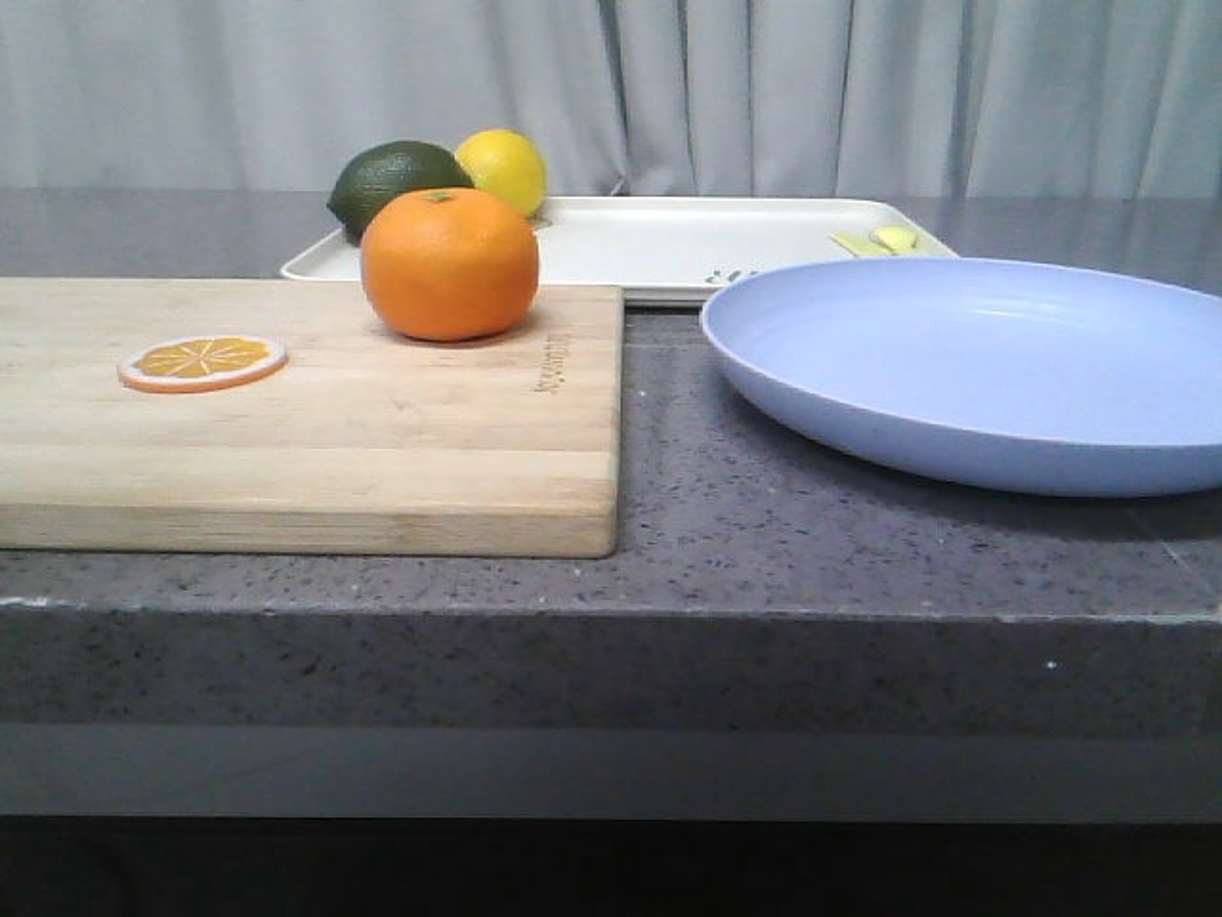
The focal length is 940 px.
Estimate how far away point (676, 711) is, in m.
0.26
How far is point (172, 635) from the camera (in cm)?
24.7
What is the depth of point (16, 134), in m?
0.83
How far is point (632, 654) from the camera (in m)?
0.25
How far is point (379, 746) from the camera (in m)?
0.29
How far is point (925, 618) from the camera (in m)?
0.24
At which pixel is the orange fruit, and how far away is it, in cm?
(440, 264), 36.2 cm
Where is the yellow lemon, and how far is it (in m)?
(499, 163), 0.638 m
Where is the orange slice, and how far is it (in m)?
(157, 375), 0.334 m
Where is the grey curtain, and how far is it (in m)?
(615, 98), 0.799 m
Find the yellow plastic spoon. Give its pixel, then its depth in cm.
(896, 239), 60.1 cm
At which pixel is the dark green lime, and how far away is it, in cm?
(379, 174), 58.4 cm
